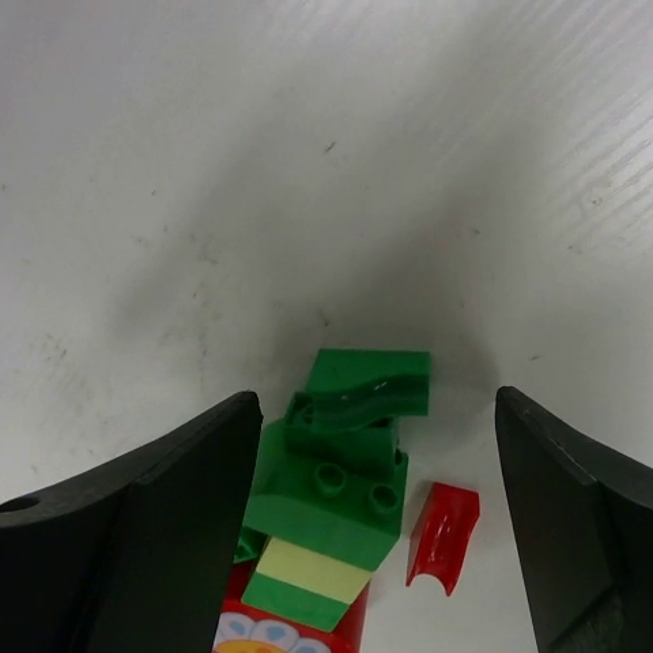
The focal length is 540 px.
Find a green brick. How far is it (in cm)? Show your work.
Location: (271, 595)
Opposite edges: (248, 587), (340, 619)
Span in the image = sqrt((340 - 248)^2 + (619 - 587)^2) = 97 px
Real span: about 3.1 cm
Distance from the camera = focal length * real span / span in the image = 540 * 3.1 / 97 = 17.3 cm
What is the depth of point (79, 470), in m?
0.194
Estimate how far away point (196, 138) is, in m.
0.126
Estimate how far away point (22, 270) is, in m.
0.151
